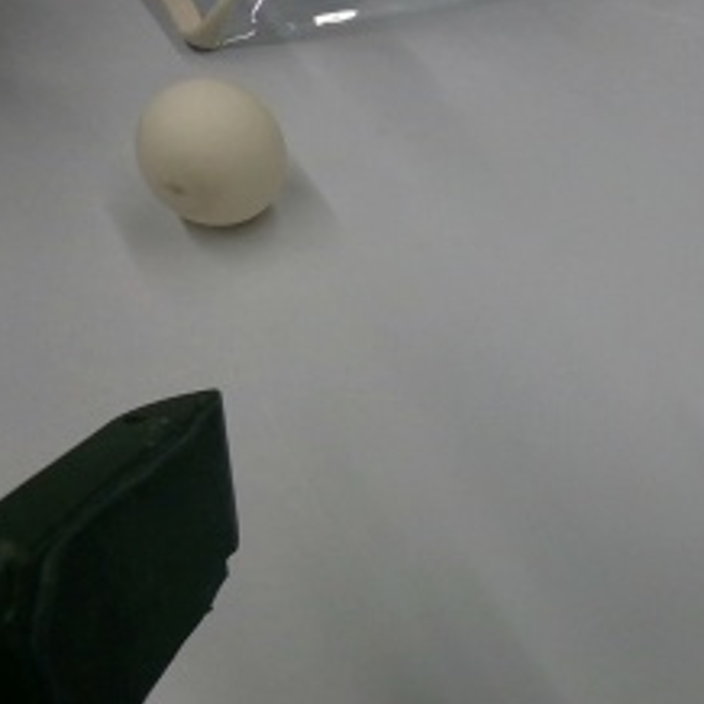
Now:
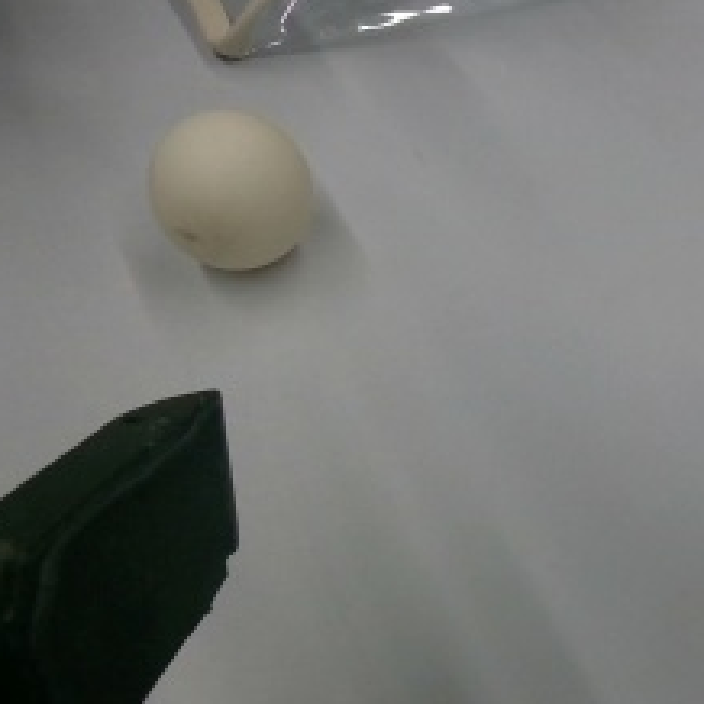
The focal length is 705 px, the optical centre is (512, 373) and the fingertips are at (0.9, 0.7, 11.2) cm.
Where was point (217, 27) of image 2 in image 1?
[189, 21]
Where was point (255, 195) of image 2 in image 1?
[235, 153]
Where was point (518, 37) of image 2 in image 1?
[469, 31]
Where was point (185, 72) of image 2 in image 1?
[160, 61]
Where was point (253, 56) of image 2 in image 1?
[224, 47]
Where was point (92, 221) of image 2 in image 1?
[79, 187]
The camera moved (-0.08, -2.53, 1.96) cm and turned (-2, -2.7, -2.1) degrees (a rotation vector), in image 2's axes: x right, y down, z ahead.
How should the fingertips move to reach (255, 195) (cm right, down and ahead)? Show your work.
Same point in image 1: (235, 153)
Lens distortion: small
With the camera's turn undone = (235, 153) rotated by (2, 2.7, 2.1) degrees = (278, 120)
Disparity in y = 120 - 195 = -75 px
Pixels from centre = 120 - 373 = -253 px
Depth = (focal length * move down - pixels from centre * move ahead) / disparity = (705 * (-2.53) - (-253) * 1.96) / (-75) = (-1783.65 - (-495.88)) / (-75) = -1287.77 / (-75) = 17.2 cm
Right of the camera = (x - centre x) * depth / focal length = (255 - 512) * 17.2 / 705 = -6.3 cm
Down from the camera = (y - centre y) * depth / focal length = (195 - 373) * 17.2 / 705 = -4.3 cm
From the fingertips = (right, down, depth) - fingertips = (-6.3, -4.3, 17.2) - (0.9, 0.7, 11.2) = (-7.2, -5.0, 6.0) cm
Between the fingers? no
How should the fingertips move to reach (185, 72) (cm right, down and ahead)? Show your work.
Same point in image 1: (160, 61)
Lens distortion: small
With the camera's turn undone = (160, 61) rotated by (2, 2.7, 2.1) degrees = (207, 26)
Disparity in y = 26 - 72 = -46 px
Pixels from centre = 26 - 373 = -347 px
Depth = (focal length * move down - pixels from centre * move ahead) / disparity = (705 * (-2.53) - (-347) * 1.96) / (-46) = (-1783.65 - (-680.12)) / (-46) = -1103.53 / (-46) = 24.0 cm
Right of the camera = (x - centre x) * depth / focal length = (185 - 512) * 24.0 / 705 = -11.1 cm
Down from the camera = (y - centre y) * depth / focal length = (72 - 373) * 24.0 / 705 = -10.2 cm
From the fingertips = (right, down, depth) - fingertips = (-11.1, -10.2, 24.0) - (0.9, 0.7, 11.2) = (-12.0, -10.9, 12.8) cm
Between the fingers? no
